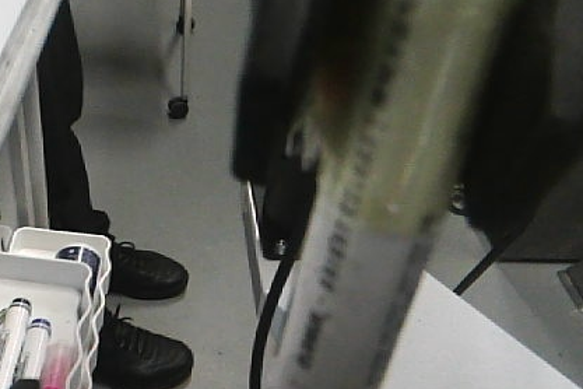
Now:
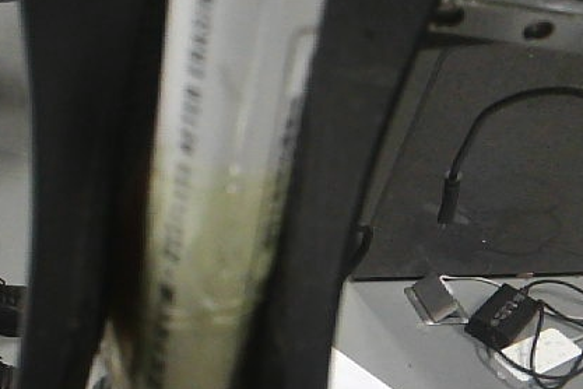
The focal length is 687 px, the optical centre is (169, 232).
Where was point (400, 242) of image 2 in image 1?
[556, 222]
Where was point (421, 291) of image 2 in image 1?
[577, 275]
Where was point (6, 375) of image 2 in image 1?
[133, 336]
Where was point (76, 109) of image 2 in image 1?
moved
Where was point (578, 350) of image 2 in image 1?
out of view
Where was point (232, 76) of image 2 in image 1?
moved
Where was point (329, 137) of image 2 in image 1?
moved
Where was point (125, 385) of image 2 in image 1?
moved
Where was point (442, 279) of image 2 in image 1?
out of view
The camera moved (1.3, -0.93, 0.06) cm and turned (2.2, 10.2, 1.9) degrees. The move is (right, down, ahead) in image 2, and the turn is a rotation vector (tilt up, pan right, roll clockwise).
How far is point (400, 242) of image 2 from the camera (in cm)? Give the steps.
In image 1: (556, 222)
Lens distortion: small
With the camera's turn undone = (556, 222) rotated by (-2.2, -10.2, -1.9) degrees = (408, 238)
Shift in x = 408 - 400 = 8 px, too small to triangulate
Depth ≈ 152.9 cm
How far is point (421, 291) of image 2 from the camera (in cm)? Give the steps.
In image 1: (577, 275)
Lens distortion: too large to triangulate
Depth ≈ 155.6 cm
